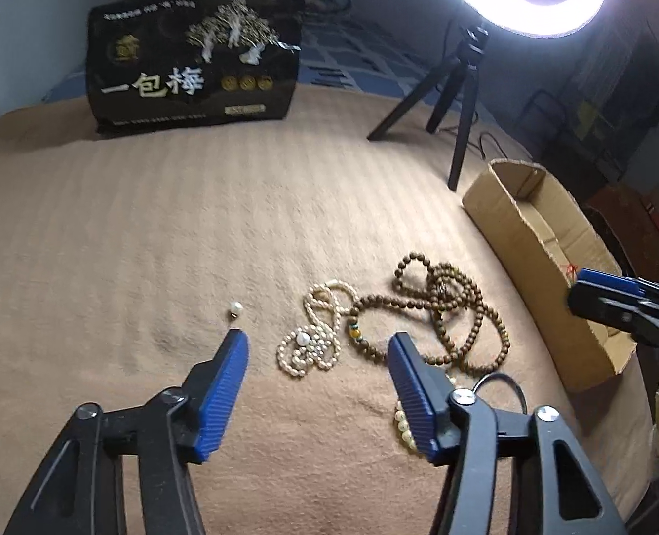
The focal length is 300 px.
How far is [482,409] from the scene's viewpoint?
6.9 cm

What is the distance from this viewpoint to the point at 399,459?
0.163 m

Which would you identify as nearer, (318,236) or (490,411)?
(490,411)

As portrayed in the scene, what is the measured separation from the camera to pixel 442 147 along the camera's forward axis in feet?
1.315

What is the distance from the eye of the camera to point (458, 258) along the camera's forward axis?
274 mm

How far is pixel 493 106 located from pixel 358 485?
215.0 cm

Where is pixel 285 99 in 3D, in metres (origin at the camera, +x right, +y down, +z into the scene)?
(-0.050, -0.196, 0.313)

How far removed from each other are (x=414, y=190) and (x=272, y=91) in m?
0.195

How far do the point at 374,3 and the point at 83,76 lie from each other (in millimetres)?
1301

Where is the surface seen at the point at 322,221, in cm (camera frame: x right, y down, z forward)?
(-0.6, -3.9, 25.6)

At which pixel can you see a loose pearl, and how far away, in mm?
(235,309), 190 mm

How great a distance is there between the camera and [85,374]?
0.450ft

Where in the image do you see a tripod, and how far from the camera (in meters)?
(460, 77), 0.290 meters

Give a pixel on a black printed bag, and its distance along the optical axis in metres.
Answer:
(193, 59), 0.235 metres

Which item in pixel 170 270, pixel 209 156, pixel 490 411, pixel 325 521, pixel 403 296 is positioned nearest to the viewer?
pixel 490 411

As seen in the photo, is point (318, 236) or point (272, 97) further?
point (272, 97)

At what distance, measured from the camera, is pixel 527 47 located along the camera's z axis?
116.9cm

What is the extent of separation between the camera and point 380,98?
436 millimetres

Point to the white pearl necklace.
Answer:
(309,346)

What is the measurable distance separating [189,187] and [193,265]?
0.272 ft

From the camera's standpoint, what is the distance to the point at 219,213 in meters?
0.234
